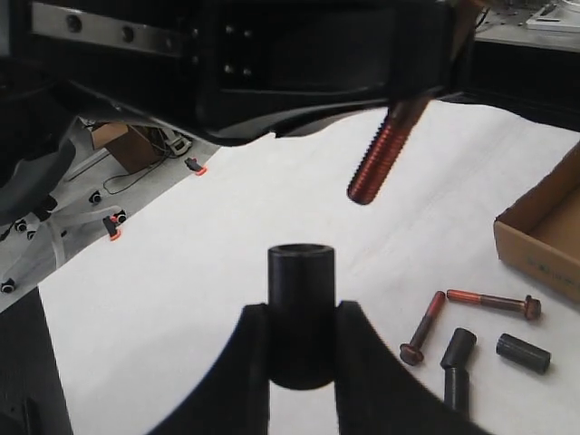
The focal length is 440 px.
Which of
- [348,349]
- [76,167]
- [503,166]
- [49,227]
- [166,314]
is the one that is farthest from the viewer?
[76,167]

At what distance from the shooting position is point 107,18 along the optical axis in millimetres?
117

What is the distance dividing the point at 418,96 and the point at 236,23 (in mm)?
54

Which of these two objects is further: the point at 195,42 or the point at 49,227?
the point at 49,227

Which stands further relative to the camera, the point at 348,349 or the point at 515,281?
the point at 515,281

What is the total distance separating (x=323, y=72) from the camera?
0.116 m

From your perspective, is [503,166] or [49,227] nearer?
[503,166]

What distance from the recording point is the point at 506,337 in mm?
323

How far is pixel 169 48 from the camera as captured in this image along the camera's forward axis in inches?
5.01

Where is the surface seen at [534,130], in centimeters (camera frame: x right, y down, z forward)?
(24.5, -6.9, 46.3)

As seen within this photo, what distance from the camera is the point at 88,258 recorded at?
26.36 inches

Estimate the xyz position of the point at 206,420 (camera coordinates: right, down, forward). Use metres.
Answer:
(-0.014, 0.035, 0.070)

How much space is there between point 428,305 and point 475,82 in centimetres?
39.7

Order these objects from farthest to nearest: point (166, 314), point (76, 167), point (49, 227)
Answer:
point (76, 167)
point (49, 227)
point (166, 314)

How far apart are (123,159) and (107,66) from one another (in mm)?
2535

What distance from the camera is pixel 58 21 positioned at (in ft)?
0.364

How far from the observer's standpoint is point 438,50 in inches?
4.02

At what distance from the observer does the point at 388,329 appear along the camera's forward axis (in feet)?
1.250

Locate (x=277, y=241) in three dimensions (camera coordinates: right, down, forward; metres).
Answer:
(-0.021, 0.050, 0.521)

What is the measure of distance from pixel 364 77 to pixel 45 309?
2.129 feet

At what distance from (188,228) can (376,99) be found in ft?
1.751

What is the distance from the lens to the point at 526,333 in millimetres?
332

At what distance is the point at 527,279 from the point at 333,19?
1.055 feet
